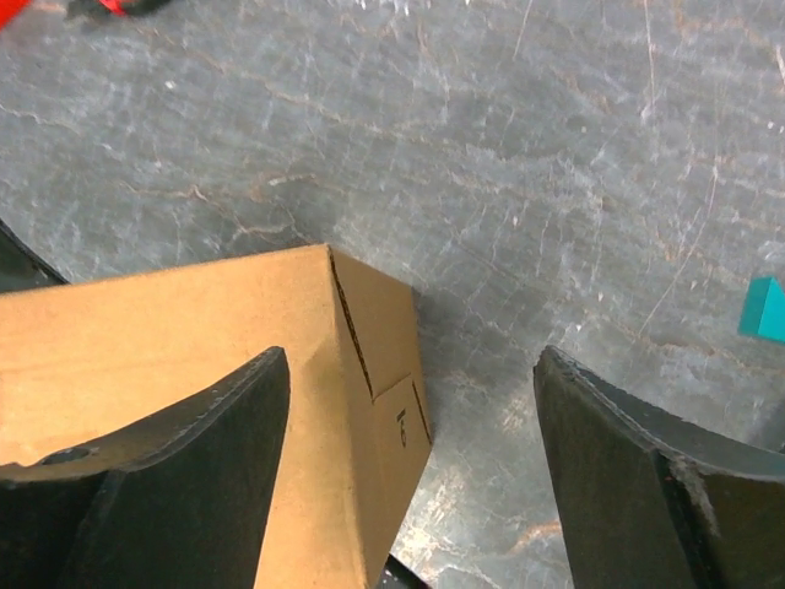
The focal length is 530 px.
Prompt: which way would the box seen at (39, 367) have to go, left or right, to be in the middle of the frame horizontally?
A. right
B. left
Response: A

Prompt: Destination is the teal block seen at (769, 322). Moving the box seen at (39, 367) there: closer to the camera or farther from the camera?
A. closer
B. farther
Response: B

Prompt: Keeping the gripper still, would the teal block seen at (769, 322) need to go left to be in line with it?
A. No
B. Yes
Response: B

